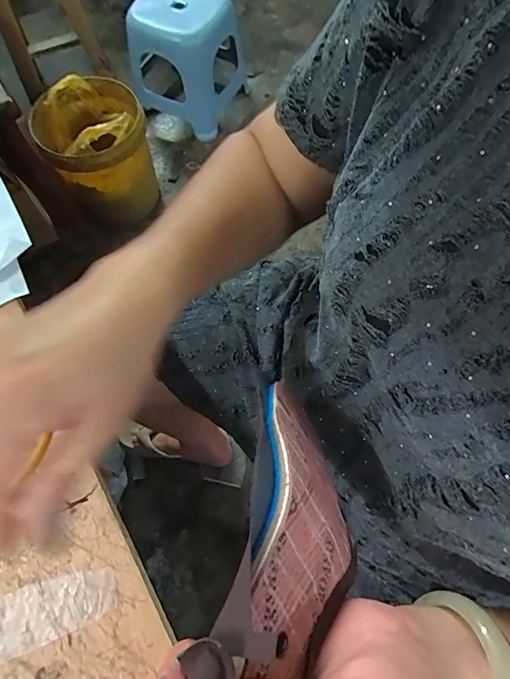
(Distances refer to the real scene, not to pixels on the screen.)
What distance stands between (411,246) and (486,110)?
6.0 centimetres

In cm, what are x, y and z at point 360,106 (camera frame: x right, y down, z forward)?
(5.8, -12.9, 22.7)

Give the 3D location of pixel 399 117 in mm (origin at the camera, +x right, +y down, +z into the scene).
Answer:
(72, -111, 205)

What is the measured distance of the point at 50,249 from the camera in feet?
3.559

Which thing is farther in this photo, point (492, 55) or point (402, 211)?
point (402, 211)

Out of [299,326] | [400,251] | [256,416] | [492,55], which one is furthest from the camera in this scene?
[256,416]

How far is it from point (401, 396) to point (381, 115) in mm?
145

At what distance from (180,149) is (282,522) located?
54.78 inches

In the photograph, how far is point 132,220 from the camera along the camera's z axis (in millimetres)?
1250

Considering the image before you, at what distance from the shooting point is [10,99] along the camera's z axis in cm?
78.2

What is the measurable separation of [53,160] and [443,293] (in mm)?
1055

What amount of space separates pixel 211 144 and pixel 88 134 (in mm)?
498

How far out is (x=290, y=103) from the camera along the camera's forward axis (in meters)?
0.279

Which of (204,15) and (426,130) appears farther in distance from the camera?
(204,15)

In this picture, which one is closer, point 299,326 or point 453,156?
point 453,156

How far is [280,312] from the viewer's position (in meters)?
0.474

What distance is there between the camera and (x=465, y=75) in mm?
166

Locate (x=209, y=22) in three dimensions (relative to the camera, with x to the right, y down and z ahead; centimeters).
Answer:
(-13.1, -91.2, 118.3)

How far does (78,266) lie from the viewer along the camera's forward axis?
3.997 ft

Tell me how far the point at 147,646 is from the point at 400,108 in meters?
0.352

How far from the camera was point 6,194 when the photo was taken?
390 mm

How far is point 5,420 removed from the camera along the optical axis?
164 mm

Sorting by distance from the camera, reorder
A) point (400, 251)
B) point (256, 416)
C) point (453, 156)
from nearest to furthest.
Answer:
point (453, 156), point (400, 251), point (256, 416)
